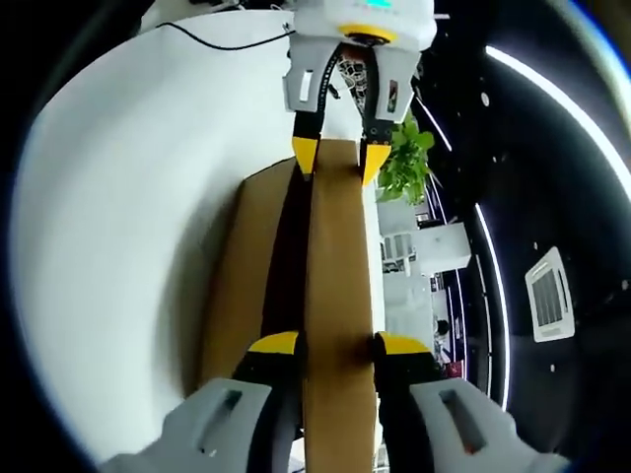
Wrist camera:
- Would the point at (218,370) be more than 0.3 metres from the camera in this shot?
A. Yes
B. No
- B.
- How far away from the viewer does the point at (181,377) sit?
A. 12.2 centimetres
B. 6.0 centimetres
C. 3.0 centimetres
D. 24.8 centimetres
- A.
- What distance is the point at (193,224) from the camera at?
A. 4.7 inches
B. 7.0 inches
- B.
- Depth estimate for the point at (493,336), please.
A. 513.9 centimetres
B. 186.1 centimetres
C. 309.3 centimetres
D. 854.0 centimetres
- C.
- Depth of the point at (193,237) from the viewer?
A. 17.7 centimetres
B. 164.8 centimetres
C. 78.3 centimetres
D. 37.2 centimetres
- A.
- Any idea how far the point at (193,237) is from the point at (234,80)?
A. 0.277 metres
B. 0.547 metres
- A.
